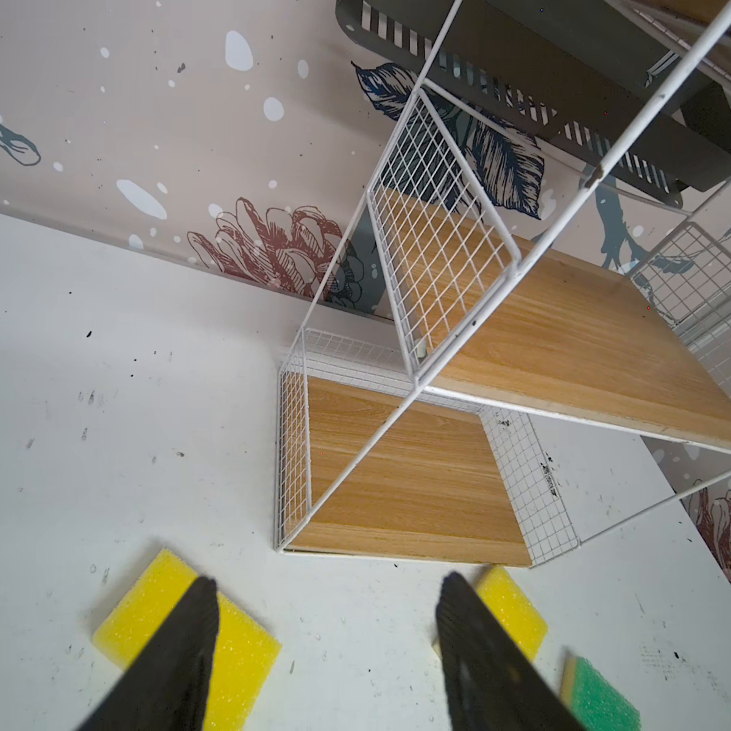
required lateral move for the yellow sponge located at 245,646: Left
wrist frame vert delta from the tool axis to the yellow sponge located at 245,646: Down: 0.225 metres
depth reading for the yellow sponge located at 245,646: 0.302 metres
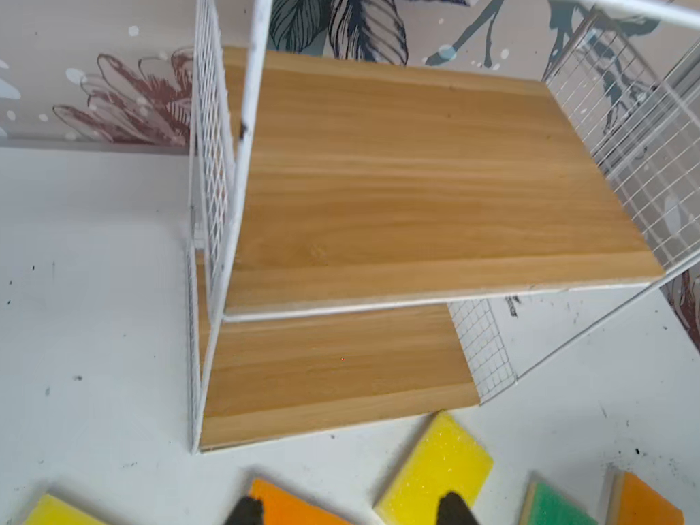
required lateral move for the yellow sponge located at 447,463: Right
depth reading for the yellow sponge located at 447,463: 0.445 metres
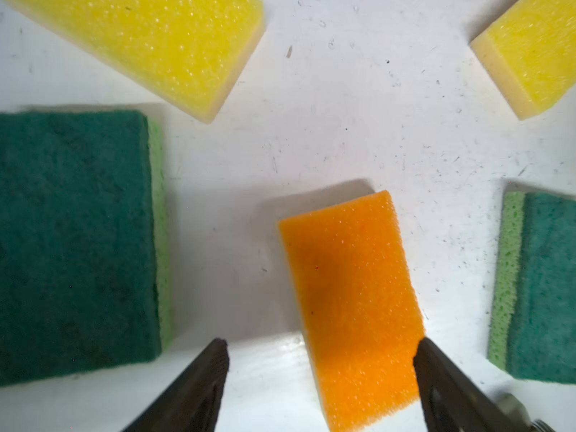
required lateral move for the dark green sponge located at 72,234: Left
depth reading for the orange sponge located at 343,245: 0.136 metres
